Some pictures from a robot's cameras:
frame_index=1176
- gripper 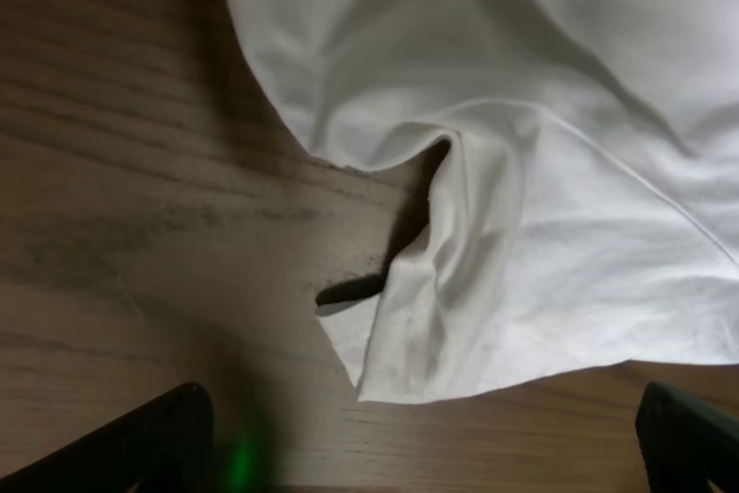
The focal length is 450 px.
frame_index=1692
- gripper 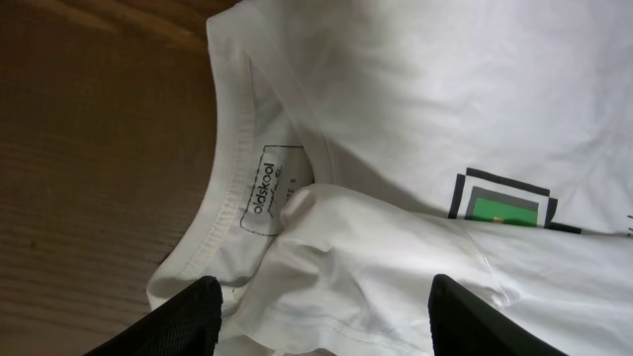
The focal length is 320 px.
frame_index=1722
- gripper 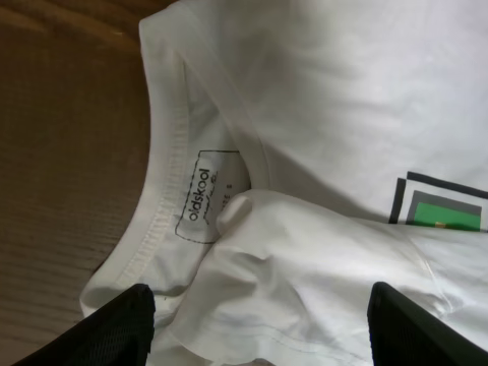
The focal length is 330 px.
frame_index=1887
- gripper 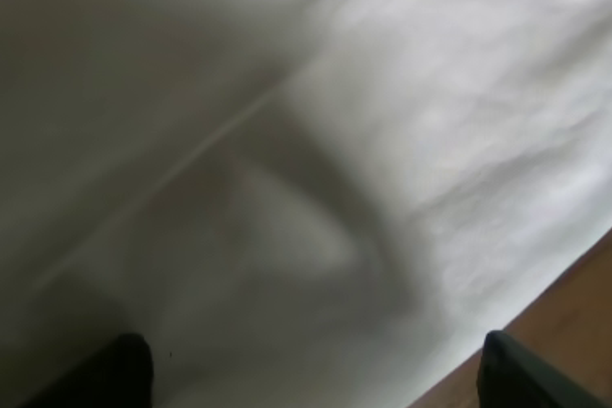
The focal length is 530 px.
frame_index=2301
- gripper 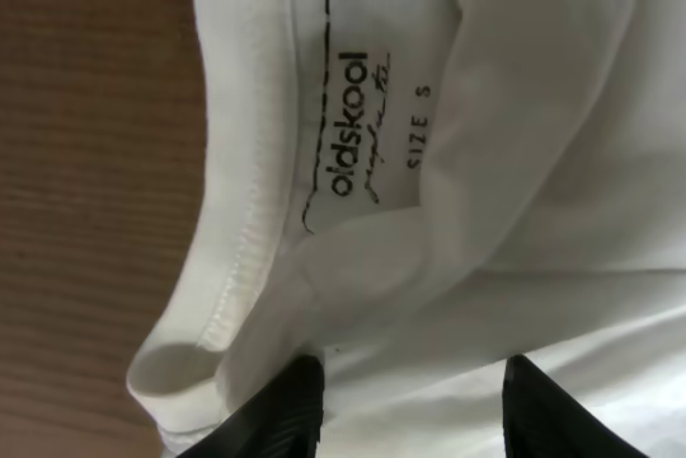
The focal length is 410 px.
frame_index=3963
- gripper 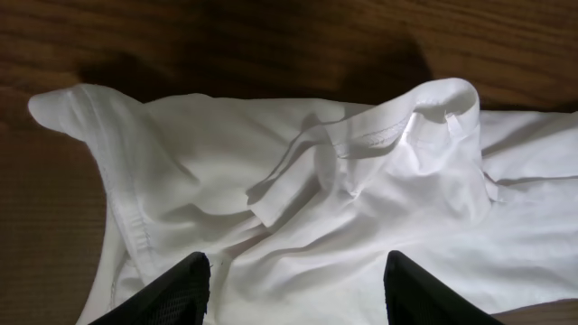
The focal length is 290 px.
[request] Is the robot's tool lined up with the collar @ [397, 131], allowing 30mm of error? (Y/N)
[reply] N
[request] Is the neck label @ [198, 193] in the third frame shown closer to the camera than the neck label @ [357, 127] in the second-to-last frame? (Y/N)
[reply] N
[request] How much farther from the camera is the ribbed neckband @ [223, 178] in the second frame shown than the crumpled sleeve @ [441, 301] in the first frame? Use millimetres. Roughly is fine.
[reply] 42mm
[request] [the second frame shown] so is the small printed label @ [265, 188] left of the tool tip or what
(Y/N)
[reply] Y
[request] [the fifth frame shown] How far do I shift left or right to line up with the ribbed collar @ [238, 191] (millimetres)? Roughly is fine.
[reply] 40mm to the left
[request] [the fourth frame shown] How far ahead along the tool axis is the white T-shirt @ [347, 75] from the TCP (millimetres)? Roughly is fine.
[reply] Approximately 36mm
